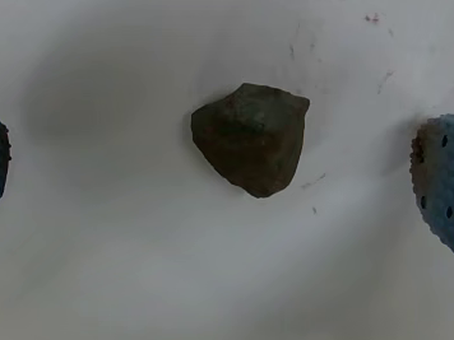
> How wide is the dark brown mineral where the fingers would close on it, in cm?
2.4 centimeters
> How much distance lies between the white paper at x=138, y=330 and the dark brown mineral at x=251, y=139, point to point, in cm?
8.0 centimeters
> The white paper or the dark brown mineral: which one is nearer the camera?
The dark brown mineral
